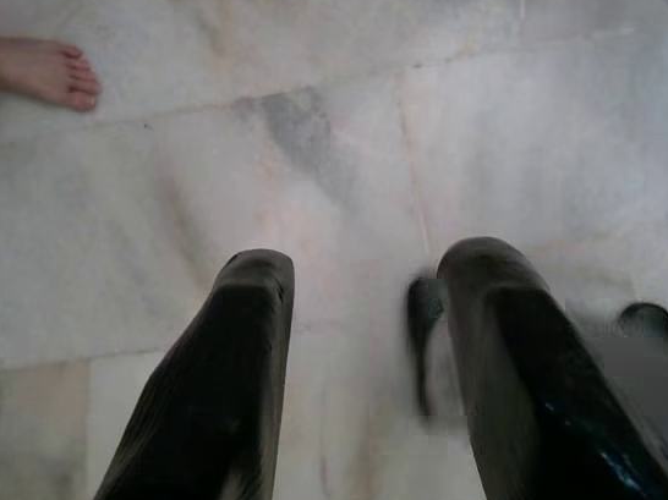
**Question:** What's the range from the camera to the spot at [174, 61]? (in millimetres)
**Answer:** Approximately 700 mm.

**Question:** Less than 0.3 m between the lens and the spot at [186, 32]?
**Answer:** No.

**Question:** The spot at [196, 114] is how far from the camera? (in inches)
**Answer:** Approximately 27.5 in.

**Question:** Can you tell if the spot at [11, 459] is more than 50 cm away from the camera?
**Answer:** Yes.

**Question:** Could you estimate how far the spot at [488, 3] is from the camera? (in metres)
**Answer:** Approximately 0.648 m.

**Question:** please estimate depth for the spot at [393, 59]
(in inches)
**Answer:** Approximately 26.1 in.

